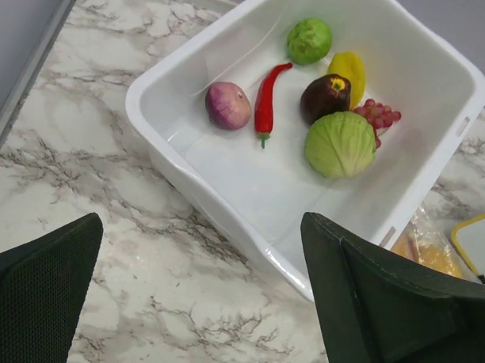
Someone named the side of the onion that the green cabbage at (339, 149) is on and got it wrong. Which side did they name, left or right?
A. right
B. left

B

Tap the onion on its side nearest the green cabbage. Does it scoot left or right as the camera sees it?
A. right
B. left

B

